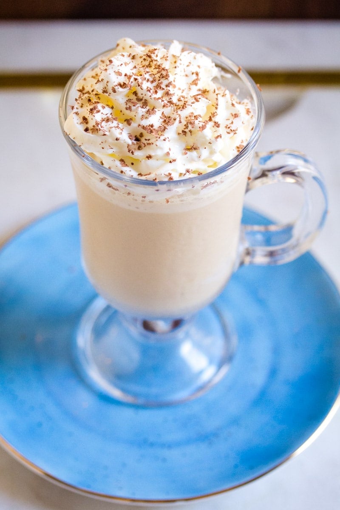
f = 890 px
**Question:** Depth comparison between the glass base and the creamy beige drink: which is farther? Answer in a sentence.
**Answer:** The farther one is the glass base.

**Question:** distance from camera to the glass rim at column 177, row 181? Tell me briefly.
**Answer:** About 299 mm.

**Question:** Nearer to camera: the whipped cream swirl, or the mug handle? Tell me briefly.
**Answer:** the whipped cream swirl

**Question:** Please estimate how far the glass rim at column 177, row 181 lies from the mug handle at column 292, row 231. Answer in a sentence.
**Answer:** They're about 96 mm apart.

